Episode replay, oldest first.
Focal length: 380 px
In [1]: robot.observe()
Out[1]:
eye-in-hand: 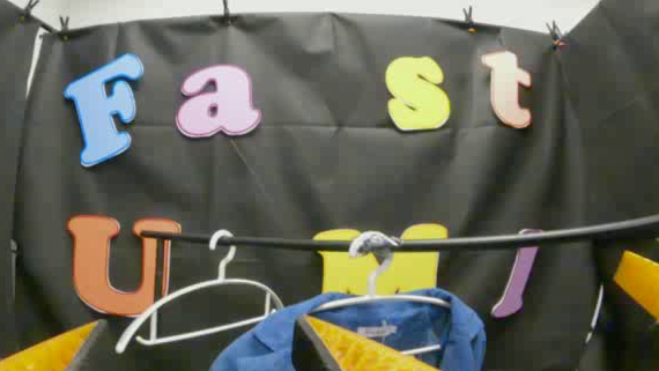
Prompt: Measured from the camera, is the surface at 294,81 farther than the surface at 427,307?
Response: Yes.

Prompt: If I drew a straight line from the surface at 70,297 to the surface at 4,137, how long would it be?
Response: 52.8 cm or so.

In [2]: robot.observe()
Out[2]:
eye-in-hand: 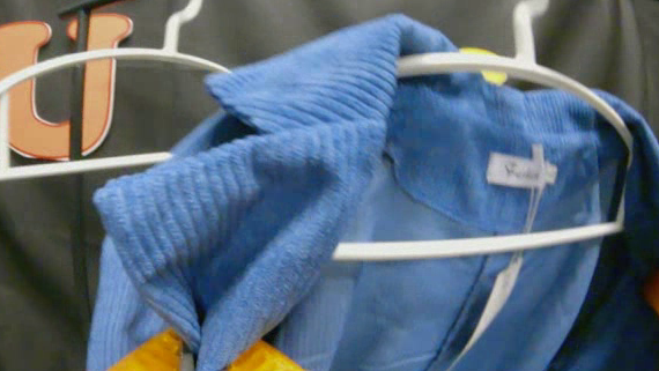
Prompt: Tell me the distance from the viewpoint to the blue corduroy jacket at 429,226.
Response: 16.8 cm, roughly.

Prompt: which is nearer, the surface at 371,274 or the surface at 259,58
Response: Closer: the surface at 371,274

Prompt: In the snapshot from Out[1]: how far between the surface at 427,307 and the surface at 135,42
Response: My estimate is 108.4 cm.

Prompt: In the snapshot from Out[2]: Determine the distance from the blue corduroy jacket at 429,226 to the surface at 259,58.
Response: Just about 46.5 cm.

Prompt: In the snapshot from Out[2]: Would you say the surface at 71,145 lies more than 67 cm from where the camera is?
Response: No.

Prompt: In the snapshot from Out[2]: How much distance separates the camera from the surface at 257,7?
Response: Roughly 51.4 cm.

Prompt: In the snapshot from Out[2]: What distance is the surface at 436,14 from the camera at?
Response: Depth: 57.2 cm.

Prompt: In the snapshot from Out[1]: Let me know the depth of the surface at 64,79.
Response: Somewhere near 85.4 cm.

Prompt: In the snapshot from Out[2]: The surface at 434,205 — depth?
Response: Somewhere near 16.9 cm.

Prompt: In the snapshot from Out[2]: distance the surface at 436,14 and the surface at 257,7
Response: It's about 31.1 cm.

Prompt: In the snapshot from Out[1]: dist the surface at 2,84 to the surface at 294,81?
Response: It comes to 83.3 cm.

